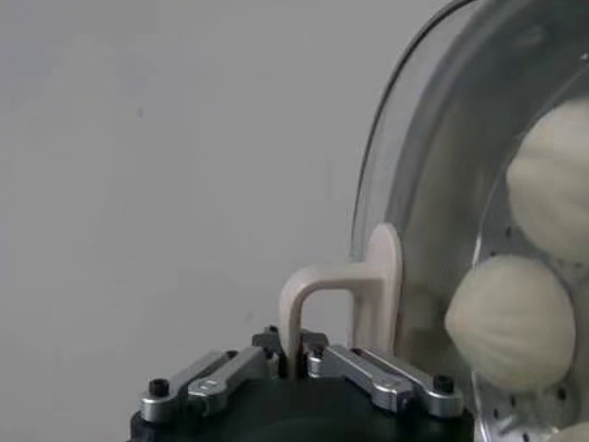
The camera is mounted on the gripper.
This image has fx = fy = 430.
1. How much is the width of the steamed baozi?
1) 14.4 cm 2) 1.6 cm 3) 3.4 cm 4) 7.0 cm
4
